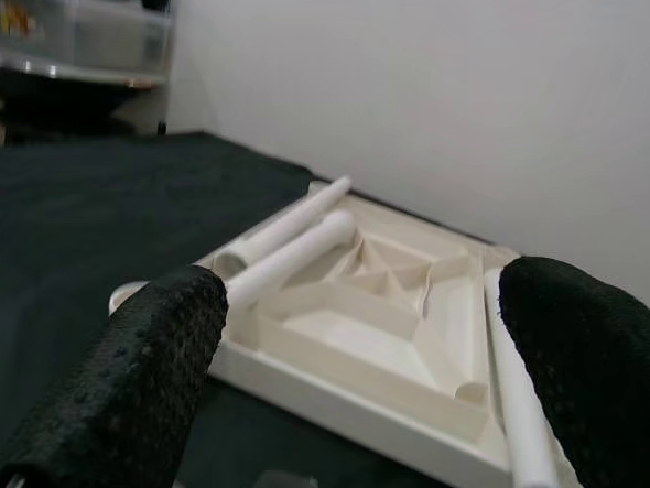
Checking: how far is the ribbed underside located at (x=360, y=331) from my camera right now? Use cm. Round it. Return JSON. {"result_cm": 41}
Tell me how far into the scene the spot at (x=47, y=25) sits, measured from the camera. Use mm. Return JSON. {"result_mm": 764}
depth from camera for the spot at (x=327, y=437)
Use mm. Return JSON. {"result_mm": 304}
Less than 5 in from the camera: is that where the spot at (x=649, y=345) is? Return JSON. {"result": true}
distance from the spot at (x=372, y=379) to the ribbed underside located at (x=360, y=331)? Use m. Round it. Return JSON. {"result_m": 0.09}
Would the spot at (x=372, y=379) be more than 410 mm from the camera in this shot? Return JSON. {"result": false}
